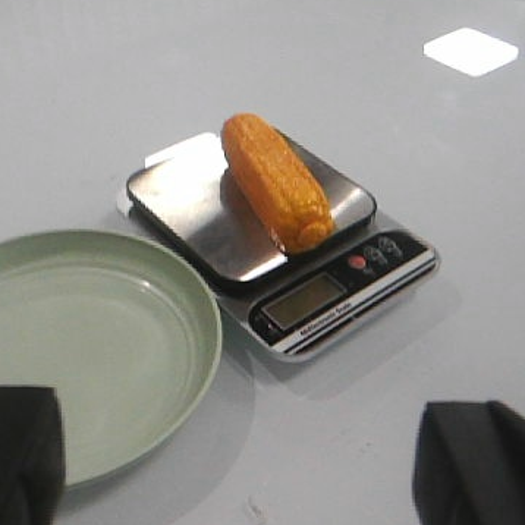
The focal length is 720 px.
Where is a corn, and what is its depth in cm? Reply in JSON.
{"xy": [285, 195], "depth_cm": 44.5}
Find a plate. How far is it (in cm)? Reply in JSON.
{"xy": [100, 317], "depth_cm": 46.6}
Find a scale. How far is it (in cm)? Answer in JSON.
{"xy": [295, 302], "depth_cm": 45.0}
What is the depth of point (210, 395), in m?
0.429
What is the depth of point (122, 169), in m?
0.606
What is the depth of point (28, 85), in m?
0.714
